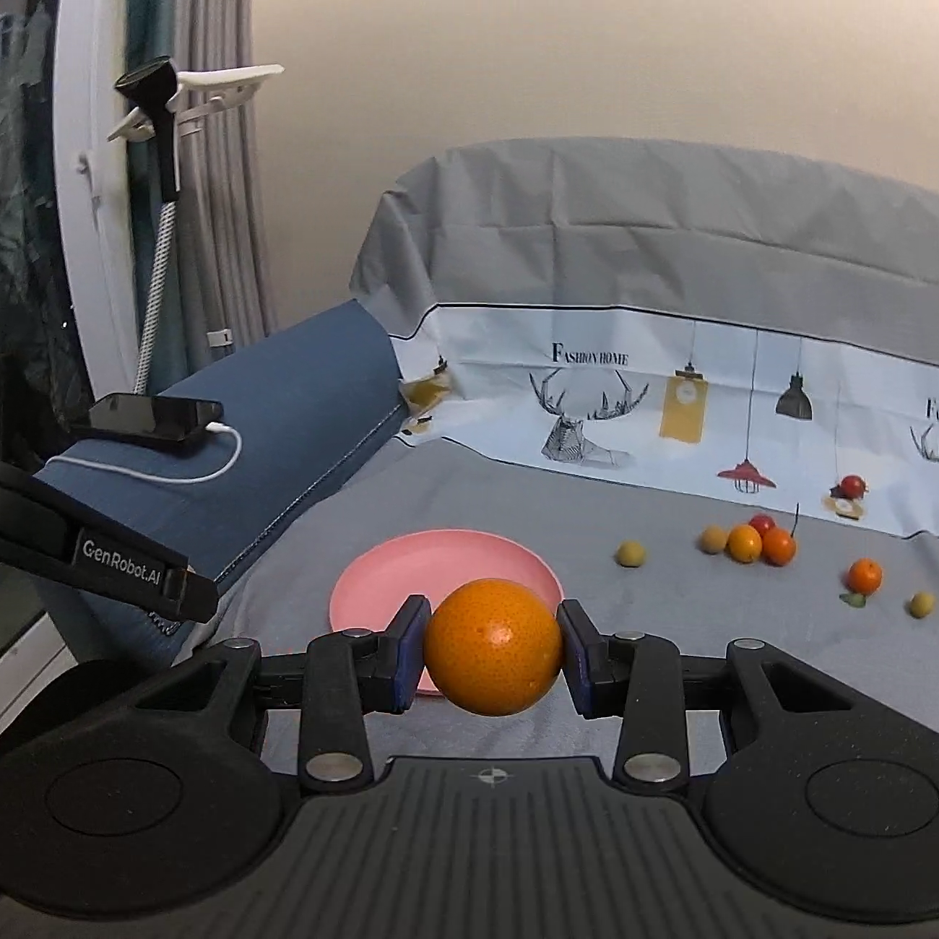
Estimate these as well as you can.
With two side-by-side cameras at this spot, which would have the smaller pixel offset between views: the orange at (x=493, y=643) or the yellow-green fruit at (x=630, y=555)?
The yellow-green fruit.
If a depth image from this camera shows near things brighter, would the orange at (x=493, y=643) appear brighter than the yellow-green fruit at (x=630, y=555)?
Yes.
